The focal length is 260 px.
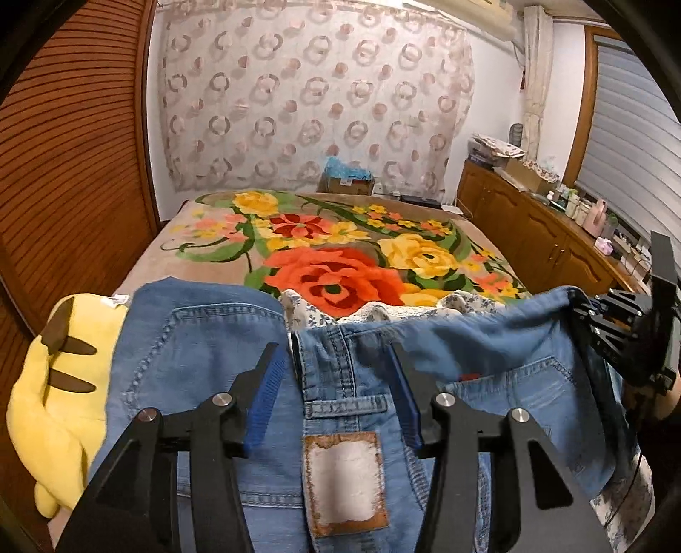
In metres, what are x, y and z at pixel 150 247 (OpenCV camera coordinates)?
(-0.568, -0.121, 0.668)

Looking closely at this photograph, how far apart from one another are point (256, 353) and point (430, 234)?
1.012 meters

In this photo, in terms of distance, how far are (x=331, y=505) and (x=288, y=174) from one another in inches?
72.13

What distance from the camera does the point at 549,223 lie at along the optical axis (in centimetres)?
108.6

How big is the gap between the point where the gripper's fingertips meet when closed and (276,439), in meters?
0.068

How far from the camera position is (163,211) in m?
1.660

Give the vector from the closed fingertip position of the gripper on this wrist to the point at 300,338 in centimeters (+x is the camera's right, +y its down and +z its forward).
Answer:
(-2.3, 0.1, 5.0)

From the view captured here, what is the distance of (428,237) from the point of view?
3.301 feet

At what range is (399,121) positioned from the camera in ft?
4.978

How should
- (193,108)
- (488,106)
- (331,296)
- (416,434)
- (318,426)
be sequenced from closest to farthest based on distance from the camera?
(416,434), (318,426), (331,296), (193,108), (488,106)

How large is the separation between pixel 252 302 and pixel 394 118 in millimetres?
1819

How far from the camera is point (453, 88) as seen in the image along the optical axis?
1.340 m

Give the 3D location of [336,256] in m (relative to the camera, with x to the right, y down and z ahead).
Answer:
(0.008, -0.092, 0.793)

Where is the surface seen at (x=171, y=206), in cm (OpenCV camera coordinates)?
(-121.9, -60.9, 165.3)

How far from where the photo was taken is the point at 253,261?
2.305 ft

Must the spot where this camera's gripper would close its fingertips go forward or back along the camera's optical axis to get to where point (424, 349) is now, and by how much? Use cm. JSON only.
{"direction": "forward", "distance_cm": 5.5}

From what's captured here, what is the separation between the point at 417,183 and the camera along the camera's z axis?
1.801m

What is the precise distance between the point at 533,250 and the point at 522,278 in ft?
0.644

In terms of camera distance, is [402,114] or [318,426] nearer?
[318,426]

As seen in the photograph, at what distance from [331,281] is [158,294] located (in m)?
0.533

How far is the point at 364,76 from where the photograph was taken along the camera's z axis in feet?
4.275

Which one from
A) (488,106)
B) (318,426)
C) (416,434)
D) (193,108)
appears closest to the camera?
(416,434)

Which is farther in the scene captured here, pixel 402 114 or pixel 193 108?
pixel 402 114

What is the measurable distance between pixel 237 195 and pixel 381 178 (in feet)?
3.682

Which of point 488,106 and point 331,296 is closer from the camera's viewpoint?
point 331,296

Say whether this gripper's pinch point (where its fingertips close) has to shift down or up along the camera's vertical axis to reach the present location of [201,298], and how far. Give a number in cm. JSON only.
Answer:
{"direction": "up", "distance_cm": 2.6}

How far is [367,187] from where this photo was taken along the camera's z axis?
5.232ft
